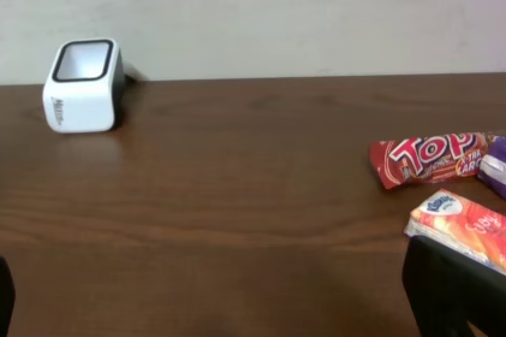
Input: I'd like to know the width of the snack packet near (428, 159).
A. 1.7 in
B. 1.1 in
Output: A
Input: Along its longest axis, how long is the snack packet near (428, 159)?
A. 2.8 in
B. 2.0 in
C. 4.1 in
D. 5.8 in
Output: C
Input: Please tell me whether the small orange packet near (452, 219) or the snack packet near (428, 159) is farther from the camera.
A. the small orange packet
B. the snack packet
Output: B
